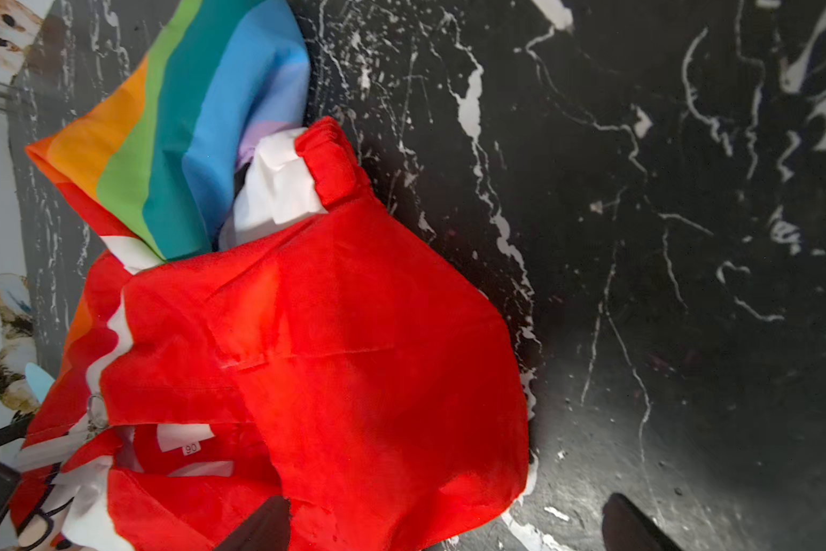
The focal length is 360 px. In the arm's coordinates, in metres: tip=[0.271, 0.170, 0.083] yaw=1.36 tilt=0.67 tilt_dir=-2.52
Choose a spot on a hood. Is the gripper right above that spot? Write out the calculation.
Hood: at (338, 343)
Going straight down, the gripper lands at: (522, 440)
Error right in the picture: about -0.053 m
Error up in the picture: about 0.037 m
Picture right, in the arm's axes = (cos(yaw), sin(yaw)) = (cos(1.36), sin(1.36)) = (0.209, 0.978)
Picture up, in the arm's axes = (-sin(yaw), cos(yaw)) = (-0.978, 0.209)
Move = error right * picture right + error up * picture up = -0.053 * (0.209, 0.978) + 0.037 * (-0.978, 0.209) = (-0.047, -0.044) m
Goal = tip + move = (0.271, 0.170) + (-0.047, -0.044) = (0.224, 0.126) m
Length of the move = sqrt((-0.047)^2 + (-0.044)^2) = 0.064 m
Lined up (within 0.02 m)? 0.064 >= 0.02, so no
